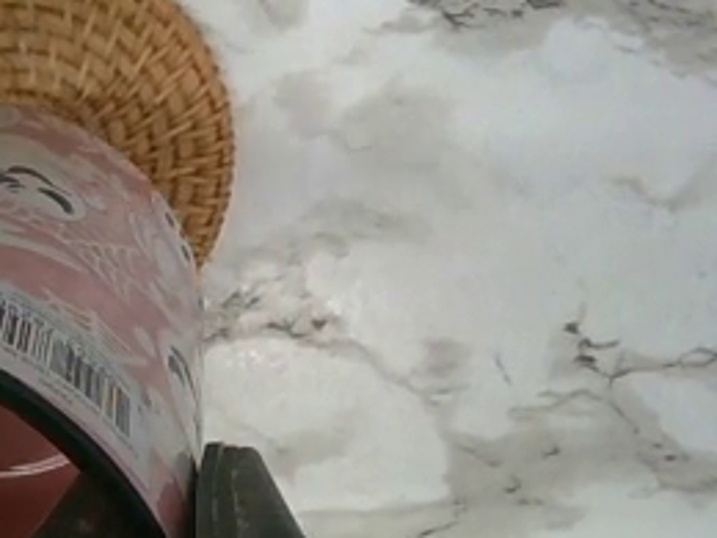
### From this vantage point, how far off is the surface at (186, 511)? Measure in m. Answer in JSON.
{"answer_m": 0.119}

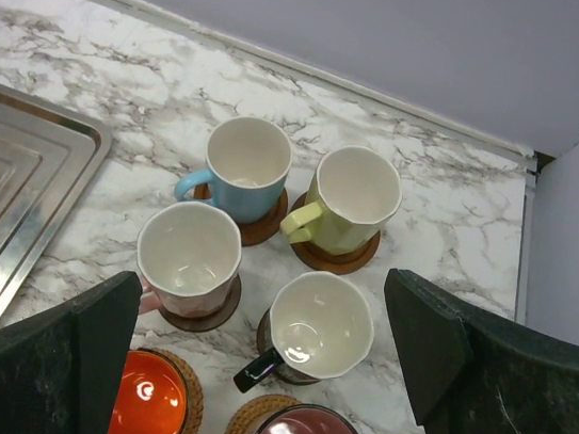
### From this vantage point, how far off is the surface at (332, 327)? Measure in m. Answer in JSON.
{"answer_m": 0.395}

